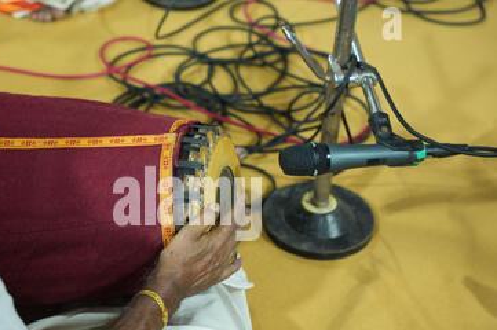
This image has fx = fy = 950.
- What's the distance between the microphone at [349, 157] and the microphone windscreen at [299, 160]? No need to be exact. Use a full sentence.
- Going straight from the microphone at [349, 157] to the microphone windscreen at [299, 160] covers 7 centimeters.
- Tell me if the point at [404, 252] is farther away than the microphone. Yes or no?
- yes
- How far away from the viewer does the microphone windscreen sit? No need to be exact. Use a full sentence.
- In camera coordinates, the microphone windscreen has a depth of 129 centimeters.
